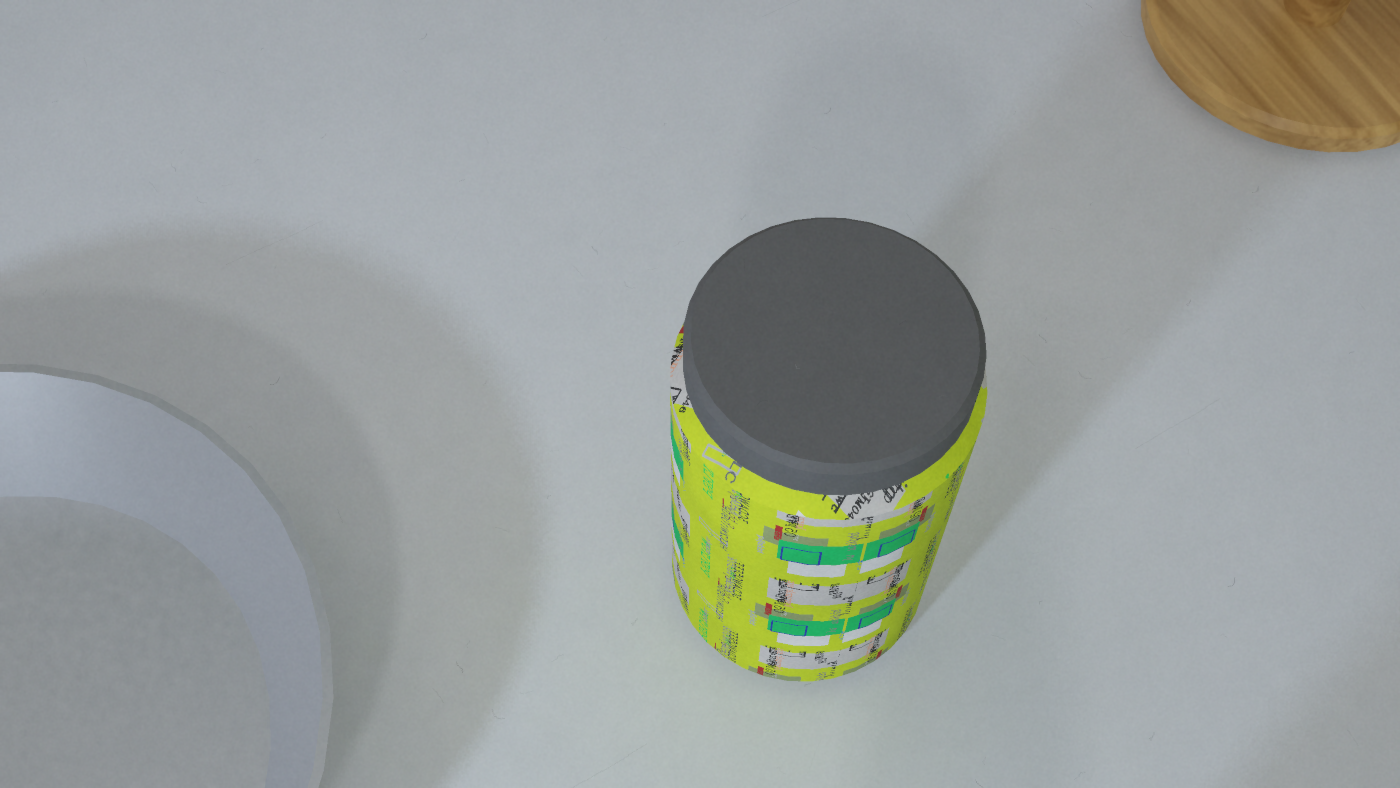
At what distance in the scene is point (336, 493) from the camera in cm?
52.0

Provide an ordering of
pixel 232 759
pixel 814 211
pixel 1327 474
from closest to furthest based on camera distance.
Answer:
pixel 232 759, pixel 1327 474, pixel 814 211

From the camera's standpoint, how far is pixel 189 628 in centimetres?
49.1

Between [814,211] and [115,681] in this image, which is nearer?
[115,681]

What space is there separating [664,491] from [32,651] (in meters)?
0.208

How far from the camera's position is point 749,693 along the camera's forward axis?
486 mm

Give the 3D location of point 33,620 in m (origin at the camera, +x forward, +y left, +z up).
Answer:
(0.492, 0.213, -0.072)

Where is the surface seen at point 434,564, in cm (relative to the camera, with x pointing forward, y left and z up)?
(50.7, 8.8, -5.6)

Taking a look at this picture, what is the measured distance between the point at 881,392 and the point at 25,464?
29.9 cm

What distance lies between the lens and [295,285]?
0.562m

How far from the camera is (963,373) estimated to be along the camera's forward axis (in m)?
0.379

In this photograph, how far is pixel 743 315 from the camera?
38.6cm

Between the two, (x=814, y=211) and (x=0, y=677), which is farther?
(x=814, y=211)

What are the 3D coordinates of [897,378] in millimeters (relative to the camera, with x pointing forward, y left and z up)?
(378, -49, 4)

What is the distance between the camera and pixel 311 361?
0.546m

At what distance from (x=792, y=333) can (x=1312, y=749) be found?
23.0 centimetres

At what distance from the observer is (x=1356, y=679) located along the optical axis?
0.491m

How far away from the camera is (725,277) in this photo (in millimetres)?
392

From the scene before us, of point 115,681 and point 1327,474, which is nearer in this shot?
point 115,681

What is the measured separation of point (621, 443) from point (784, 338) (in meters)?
0.158

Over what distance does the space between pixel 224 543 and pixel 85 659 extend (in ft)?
0.182

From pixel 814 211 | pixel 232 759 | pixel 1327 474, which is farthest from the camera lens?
pixel 814 211

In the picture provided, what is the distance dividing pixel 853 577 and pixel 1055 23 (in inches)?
12.38
